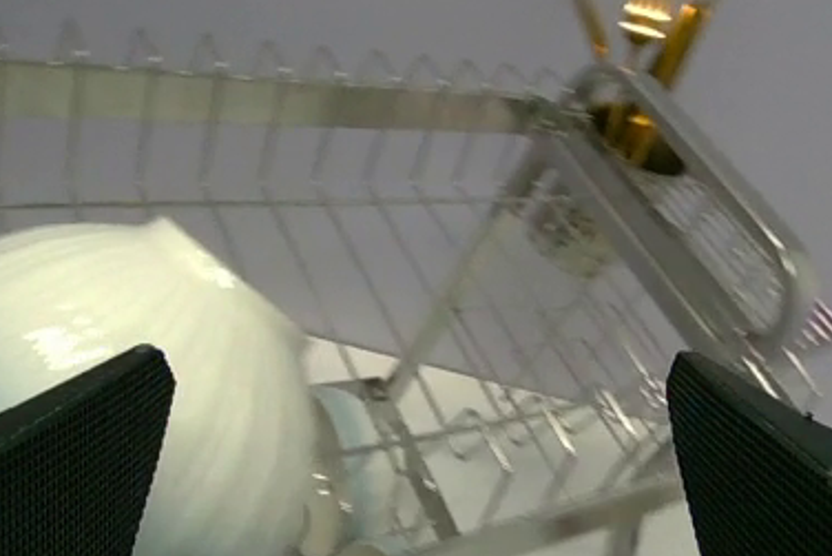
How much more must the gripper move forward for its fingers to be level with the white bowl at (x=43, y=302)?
3.6 cm

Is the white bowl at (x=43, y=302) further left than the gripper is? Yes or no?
yes

